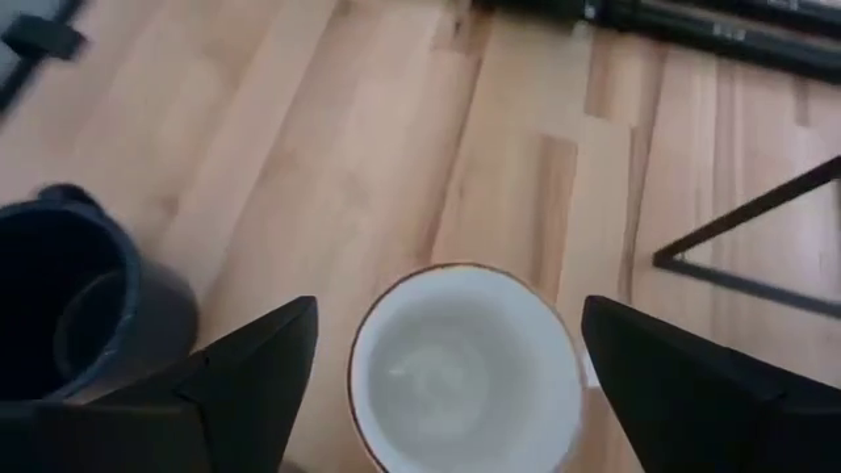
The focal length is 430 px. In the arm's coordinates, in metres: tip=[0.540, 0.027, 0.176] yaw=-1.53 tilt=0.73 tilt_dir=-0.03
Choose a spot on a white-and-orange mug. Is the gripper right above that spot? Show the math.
White-and-orange mug: at (459, 375)
Going straight down, the gripper lands at: (432, 345)
Gap right in the image ≈ 0.011 m
Gap up in the image ≈ -0.010 m
Image right, in the arm's axes = (cos(yaw), sin(yaw)) = (cos(-1.53), sin(-1.53)) = (0.041, -0.999)
Image up, in the arm's axes = (-sin(yaw), cos(yaw)) = (0.999, 0.041)
Move = gap right * image right + gap up * image up = 0.011 * (0.041, -0.999) + (-0.010) * (0.999, 0.041) = (-0.010, -0.011) m
Target = tip + move = (0.540, 0.027) + (-0.010, -0.011) = (0.530, 0.016) m
Length of the move = sqrt((-0.010)^2 + (-0.011)^2) = 0.015 m
Lined up (within 0.02 m)? 0.015 < 0.02, so yes
